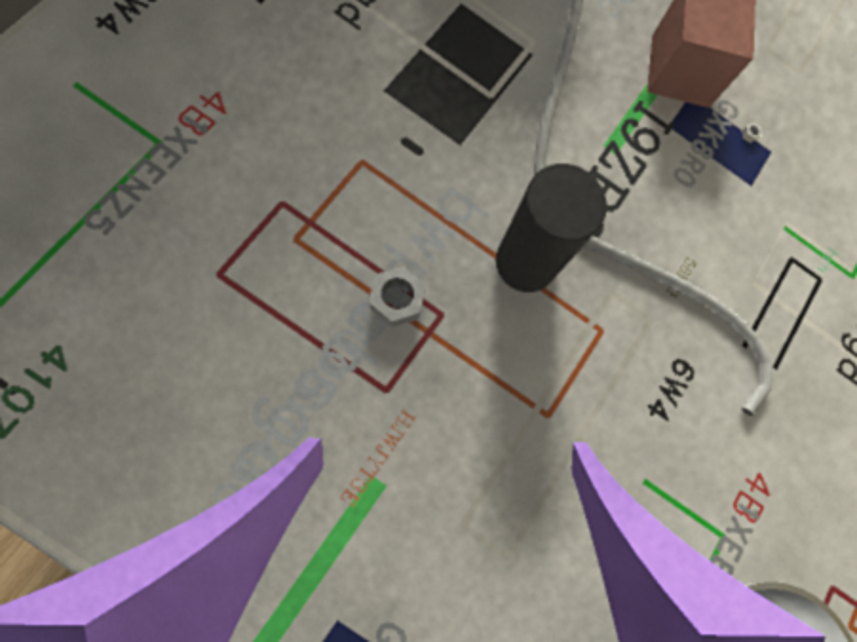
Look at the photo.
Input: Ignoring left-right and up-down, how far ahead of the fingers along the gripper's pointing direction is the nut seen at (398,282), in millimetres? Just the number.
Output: 131
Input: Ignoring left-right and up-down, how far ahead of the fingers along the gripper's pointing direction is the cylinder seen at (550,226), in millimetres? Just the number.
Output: 82
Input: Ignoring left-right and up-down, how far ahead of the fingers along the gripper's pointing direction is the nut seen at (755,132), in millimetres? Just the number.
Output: 215
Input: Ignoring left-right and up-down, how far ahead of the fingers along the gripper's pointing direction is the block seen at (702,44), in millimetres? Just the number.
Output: 177
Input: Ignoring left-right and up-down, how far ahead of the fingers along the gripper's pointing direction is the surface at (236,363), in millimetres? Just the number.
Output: 108
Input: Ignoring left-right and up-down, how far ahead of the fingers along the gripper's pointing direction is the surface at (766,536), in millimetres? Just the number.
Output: 112
